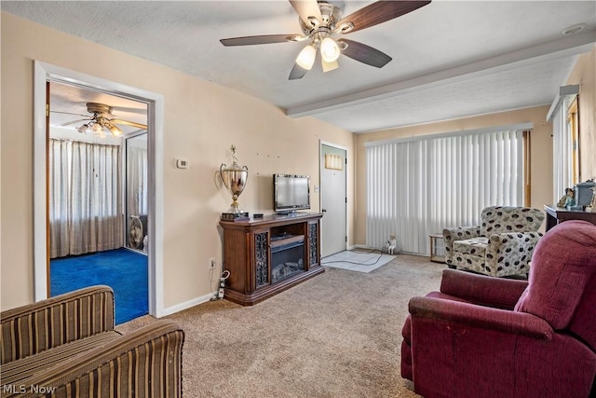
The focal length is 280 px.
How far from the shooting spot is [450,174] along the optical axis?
15.7ft

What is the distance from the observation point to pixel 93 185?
208 inches

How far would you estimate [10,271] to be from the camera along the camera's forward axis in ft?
6.30

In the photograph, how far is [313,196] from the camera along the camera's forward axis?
4.77 meters

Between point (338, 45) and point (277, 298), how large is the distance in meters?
2.55

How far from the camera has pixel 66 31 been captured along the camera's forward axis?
2.12 metres

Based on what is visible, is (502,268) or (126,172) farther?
(126,172)

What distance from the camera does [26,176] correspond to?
1971mm

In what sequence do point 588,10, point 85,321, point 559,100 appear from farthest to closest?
point 559,100, point 588,10, point 85,321

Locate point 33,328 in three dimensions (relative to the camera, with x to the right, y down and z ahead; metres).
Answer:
(-1.23, 0.60, 1.29)

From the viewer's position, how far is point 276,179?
3.83 meters

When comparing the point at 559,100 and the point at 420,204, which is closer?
the point at 559,100

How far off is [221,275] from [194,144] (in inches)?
59.7

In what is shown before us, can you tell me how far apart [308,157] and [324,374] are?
3.37 meters

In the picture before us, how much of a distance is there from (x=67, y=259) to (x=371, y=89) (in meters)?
5.65

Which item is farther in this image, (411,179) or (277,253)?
(411,179)

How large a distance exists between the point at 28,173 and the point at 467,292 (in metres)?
3.15

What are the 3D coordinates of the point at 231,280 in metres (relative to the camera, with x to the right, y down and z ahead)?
(-0.76, 0.93, 3.19)

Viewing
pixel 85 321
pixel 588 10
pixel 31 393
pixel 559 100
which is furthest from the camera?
pixel 559 100

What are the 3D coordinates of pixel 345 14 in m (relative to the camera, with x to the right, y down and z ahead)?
(0.33, -1.29, 1.94)

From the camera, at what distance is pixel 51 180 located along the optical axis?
4848 mm

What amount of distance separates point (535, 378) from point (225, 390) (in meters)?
1.59

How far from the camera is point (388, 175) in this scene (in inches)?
215
